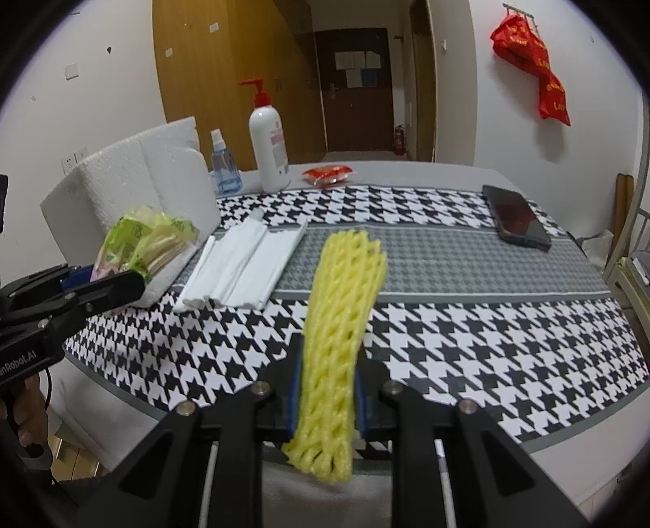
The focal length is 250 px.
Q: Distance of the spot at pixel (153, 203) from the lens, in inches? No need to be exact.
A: About 8 in from the camera.
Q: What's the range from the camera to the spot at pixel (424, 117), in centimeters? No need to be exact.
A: The spot at pixel (424, 117) sits about 211 cm away.
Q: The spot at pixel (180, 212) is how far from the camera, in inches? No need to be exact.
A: The camera is 9 in from the spot at pixel (180, 212).
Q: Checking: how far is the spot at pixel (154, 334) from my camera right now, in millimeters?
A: I'd say 185 mm.
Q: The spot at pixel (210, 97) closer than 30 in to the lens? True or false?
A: False.
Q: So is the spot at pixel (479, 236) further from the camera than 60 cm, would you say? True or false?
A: False.
